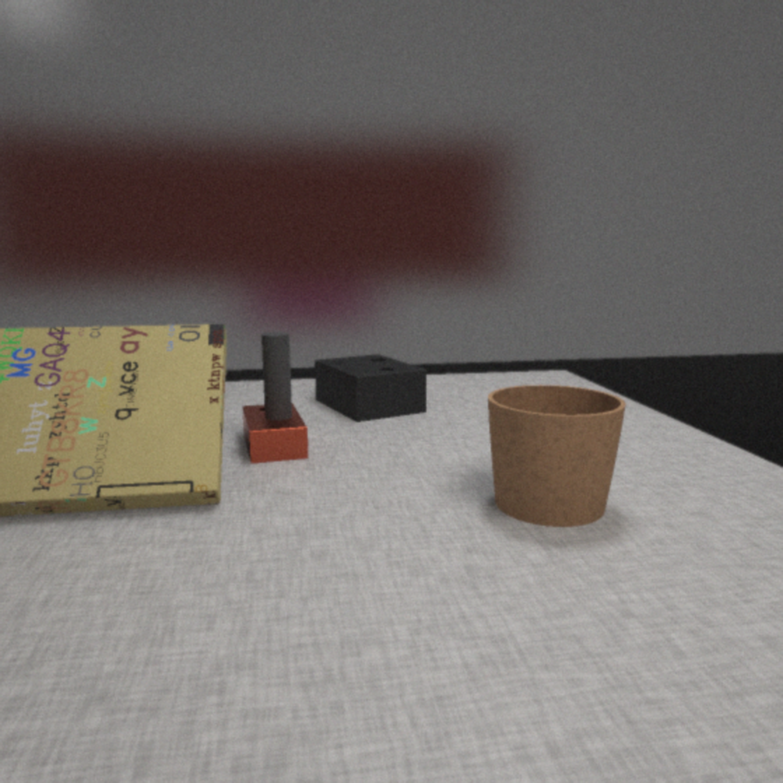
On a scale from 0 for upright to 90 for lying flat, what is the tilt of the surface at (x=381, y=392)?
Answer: 0°
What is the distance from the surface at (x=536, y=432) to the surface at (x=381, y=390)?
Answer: 8 in
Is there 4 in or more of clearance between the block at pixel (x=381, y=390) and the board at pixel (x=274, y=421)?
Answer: No
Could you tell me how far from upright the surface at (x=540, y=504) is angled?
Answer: 7°
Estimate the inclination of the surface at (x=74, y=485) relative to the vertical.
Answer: 50°
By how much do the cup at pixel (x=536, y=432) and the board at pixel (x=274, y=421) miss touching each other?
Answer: 5 in
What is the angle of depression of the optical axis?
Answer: 13°
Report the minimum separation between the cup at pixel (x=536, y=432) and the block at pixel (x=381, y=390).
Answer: 6 in
